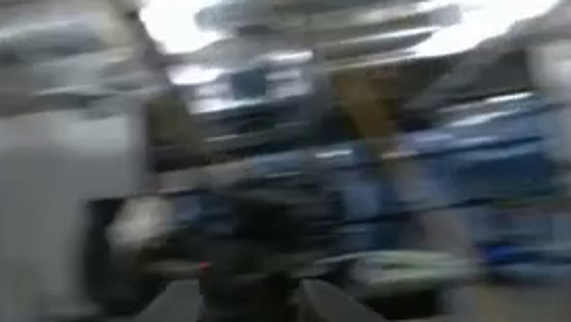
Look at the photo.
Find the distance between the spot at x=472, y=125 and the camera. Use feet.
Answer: Roughly 17.4 ft.
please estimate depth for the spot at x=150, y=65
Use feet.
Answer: Roughly 16.2 ft.
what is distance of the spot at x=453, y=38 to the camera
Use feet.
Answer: Roughly 17.3 ft.
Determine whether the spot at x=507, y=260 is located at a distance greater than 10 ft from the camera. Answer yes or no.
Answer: Yes.
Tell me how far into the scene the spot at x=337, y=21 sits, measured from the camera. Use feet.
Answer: Roughly 16.8 ft.
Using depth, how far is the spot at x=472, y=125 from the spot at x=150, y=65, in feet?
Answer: Roughly 8.1 ft.
